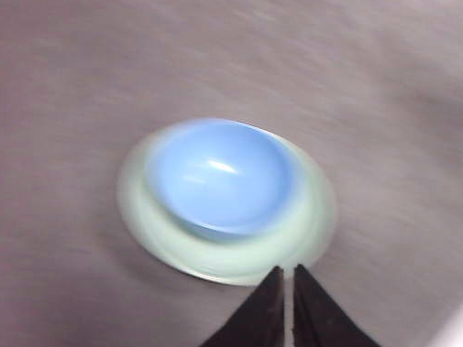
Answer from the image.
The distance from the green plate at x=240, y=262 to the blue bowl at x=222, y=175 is 11.0 centimeters.
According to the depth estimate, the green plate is 39.8 centimeters from the camera.
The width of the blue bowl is 14.4 centimeters.
